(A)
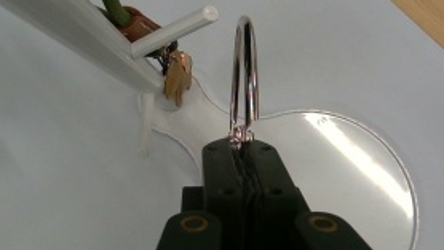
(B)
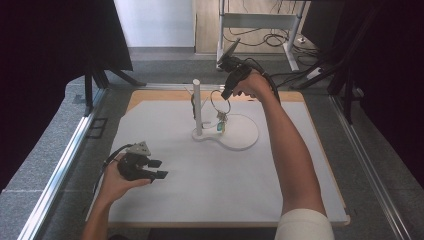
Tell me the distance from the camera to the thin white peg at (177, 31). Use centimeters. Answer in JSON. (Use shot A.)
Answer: {"estimate_cm": 15.1}
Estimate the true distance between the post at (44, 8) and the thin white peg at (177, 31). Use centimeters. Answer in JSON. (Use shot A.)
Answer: {"estimate_cm": 5.5}
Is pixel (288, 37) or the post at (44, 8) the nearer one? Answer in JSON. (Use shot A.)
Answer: {"estimate": "post at (44, 8)"}
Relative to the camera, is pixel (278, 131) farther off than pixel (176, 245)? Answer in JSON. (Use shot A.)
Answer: {"estimate": true}
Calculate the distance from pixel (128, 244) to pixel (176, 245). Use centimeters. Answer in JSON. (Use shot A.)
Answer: {"estimate_cm": 25.9}
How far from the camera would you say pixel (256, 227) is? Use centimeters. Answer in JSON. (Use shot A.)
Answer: {"estimate_cm": 8.4}
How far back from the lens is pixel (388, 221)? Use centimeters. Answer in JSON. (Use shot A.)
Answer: {"estimate_cm": 27.5}
